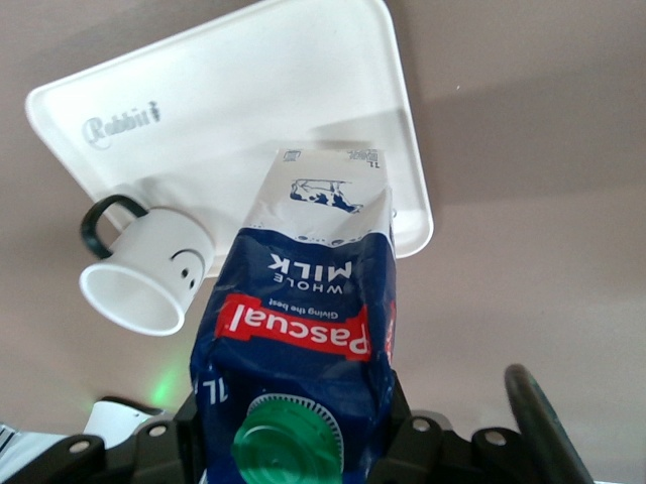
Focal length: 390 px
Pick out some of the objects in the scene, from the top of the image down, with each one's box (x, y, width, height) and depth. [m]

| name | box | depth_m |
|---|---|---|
| white plastic tray | [26, 0, 407, 276] | 0.308 |
| white mug | [80, 195, 135, 141] | 0.379 |

